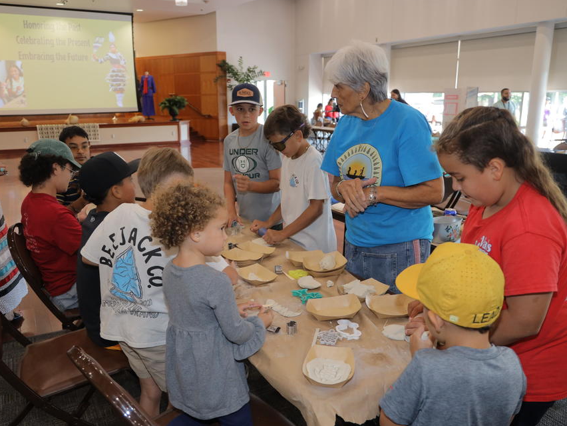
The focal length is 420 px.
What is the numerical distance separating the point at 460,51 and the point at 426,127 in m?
10.4

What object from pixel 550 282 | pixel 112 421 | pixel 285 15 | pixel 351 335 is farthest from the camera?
pixel 285 15

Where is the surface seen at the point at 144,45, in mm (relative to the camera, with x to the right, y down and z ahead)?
(-5317, -6393, 16018)

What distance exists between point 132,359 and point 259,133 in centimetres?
164

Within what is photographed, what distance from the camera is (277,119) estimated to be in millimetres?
2202

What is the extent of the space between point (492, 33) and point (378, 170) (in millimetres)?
9981

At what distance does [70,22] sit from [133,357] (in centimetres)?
1293

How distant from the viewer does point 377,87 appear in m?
1.77

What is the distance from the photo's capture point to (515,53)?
9529 millimetres

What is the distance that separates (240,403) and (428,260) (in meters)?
0.70

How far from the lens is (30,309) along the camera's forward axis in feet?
11.0

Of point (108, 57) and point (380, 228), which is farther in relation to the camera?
point (108, 57)

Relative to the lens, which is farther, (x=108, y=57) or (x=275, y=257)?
(x=108, y=57)

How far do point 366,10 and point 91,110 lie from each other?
28.6 ft

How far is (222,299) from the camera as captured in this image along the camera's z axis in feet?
3.82

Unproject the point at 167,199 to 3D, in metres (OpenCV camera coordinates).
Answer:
(-0.34, -0.04, 1.22)

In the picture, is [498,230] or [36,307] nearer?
[498,230]

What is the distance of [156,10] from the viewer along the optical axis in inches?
483

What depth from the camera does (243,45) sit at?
1468 cm

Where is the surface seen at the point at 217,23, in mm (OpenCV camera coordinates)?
(-2185, -6254, 13877)

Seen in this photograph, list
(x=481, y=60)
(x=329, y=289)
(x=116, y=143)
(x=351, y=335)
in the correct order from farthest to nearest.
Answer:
(x=116, y=143)
(x=481, y=60)
(x=329, y=289)
(x=351, y=335)

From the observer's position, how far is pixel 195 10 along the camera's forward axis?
13028 millimetres

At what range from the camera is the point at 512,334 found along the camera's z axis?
41.0 inches
